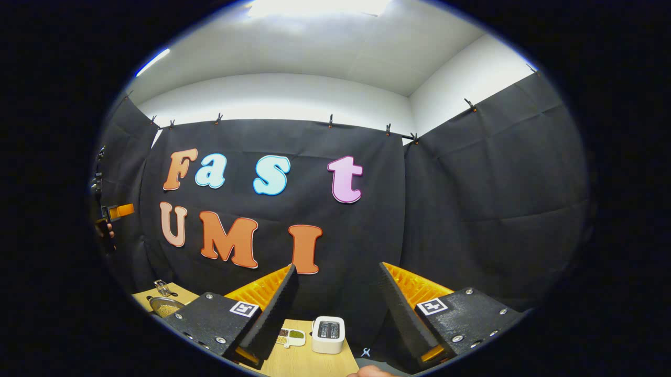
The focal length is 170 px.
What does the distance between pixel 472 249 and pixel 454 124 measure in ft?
2.048

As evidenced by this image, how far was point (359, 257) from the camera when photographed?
0.723 m

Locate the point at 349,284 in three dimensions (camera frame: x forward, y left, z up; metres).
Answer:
(0.683, -0.065, -0.503)

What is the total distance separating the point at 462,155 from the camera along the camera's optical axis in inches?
21.52

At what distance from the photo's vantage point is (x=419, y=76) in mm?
1311

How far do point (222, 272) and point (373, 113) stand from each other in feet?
6.800

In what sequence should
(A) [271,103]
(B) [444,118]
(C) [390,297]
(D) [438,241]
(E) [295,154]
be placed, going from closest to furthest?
1. (C) [390,297]
2. (D) [438,241]
3. (E) [295,154]
4. (B) [444,118]
5. (A) [271,103]

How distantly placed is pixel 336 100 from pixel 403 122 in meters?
0.839

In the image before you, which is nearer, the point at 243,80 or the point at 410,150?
the point at 410,150

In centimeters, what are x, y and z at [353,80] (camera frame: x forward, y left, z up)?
(173.2, -22.3, 168.8)

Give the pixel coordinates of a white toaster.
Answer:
(328,334)

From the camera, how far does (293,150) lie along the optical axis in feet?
2.595

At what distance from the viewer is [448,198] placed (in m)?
0.622

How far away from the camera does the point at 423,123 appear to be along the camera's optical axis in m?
1.497

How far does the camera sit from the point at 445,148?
0.648 metres

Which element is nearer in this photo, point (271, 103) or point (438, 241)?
point (438, 241)

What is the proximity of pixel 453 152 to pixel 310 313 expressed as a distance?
1107mm

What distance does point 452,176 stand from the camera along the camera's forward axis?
0.608m

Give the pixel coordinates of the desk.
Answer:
(309, 361)
